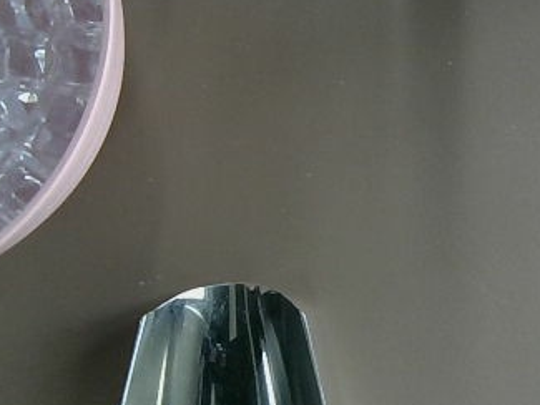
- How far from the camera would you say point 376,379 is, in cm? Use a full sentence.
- The depth of point 376,379 is 34 centimeters.
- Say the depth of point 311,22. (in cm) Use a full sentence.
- Measured from the camera, point 311,22 is 36 centimeters away.
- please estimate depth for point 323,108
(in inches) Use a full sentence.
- The camera is separated from point 323,108 by 14 inches.
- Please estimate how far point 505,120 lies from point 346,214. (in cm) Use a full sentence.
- The distance separating point 505,120 and point 346,214 is roughly 9 centimeters.
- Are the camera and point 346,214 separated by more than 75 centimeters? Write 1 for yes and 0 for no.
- 0
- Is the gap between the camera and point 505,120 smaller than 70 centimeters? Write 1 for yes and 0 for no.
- 1
